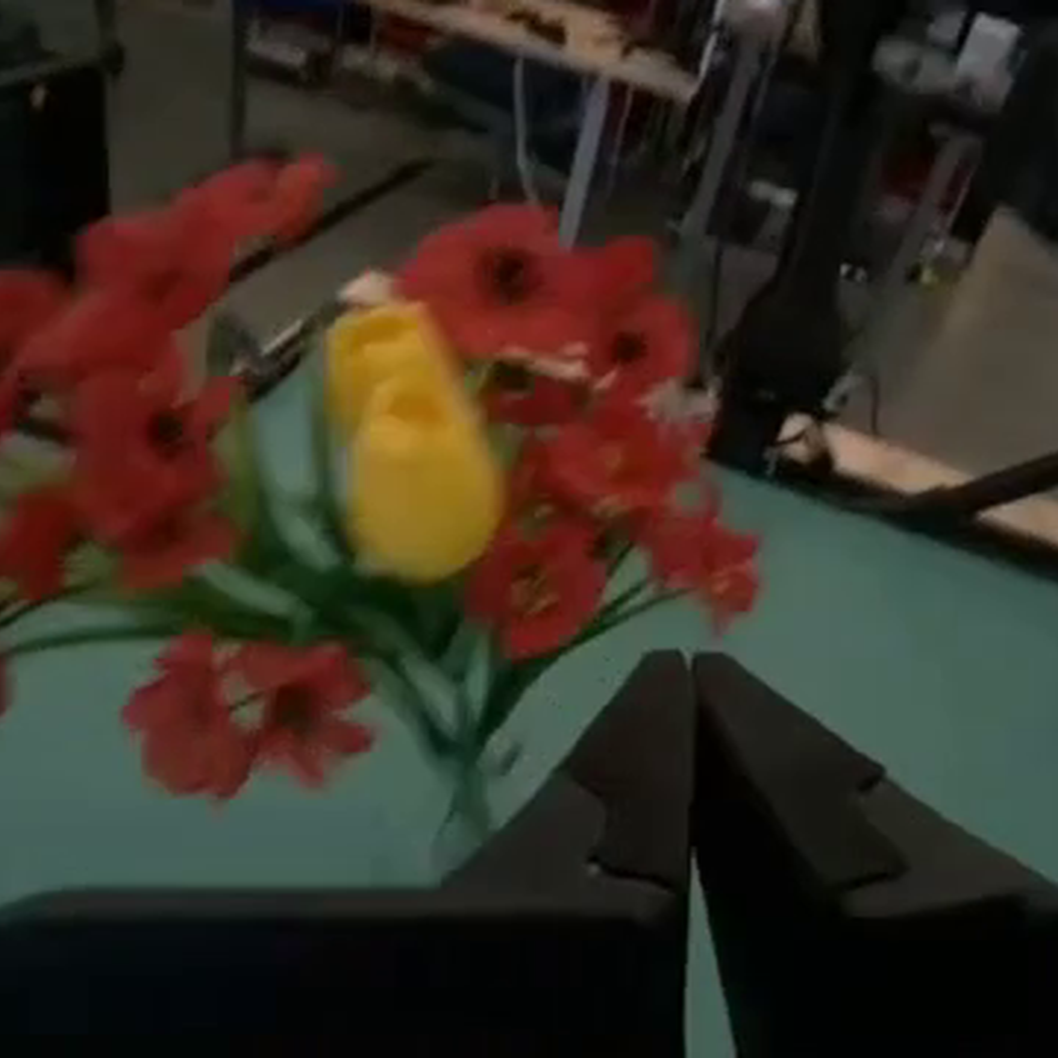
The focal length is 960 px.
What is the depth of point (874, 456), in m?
0.880
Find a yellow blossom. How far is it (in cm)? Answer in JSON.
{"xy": [412, 456], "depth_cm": 19.1}
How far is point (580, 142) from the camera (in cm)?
324.1
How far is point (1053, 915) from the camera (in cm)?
3.6
